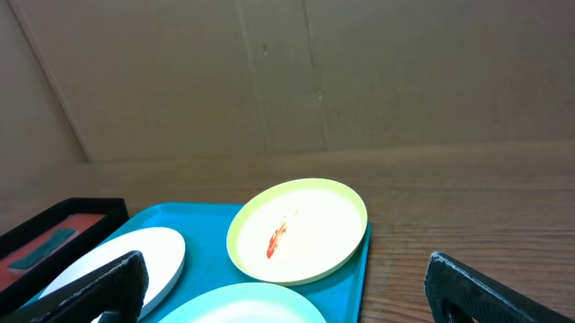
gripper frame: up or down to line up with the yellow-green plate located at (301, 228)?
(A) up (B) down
(B)
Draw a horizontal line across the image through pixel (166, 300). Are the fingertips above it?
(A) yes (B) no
(A)
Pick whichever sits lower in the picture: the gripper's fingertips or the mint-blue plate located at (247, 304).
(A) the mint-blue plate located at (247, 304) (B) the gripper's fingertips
(A)
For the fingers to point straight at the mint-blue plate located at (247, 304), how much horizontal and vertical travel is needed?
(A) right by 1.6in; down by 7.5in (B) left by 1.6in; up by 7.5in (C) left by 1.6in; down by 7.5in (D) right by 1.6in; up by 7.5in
(C)
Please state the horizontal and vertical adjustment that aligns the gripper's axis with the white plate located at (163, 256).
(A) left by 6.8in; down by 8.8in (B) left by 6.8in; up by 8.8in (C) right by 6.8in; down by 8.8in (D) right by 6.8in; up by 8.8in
(A)
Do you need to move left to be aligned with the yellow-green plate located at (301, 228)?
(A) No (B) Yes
(A)
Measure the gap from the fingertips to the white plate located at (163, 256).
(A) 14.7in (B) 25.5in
(A)
